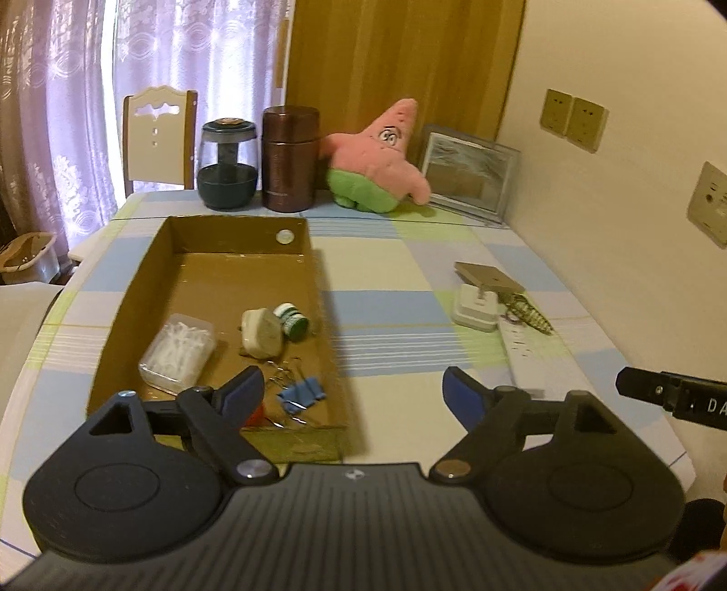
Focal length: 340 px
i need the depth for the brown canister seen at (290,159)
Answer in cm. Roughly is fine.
58

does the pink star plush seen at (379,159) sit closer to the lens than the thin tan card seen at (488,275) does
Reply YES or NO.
NO.

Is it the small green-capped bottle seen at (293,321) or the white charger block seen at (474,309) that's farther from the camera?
white charger block

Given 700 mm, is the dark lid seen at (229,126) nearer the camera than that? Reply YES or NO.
YES.

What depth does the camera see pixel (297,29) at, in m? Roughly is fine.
0.50

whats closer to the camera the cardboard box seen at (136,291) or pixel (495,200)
cardboard box seen at (136,291)

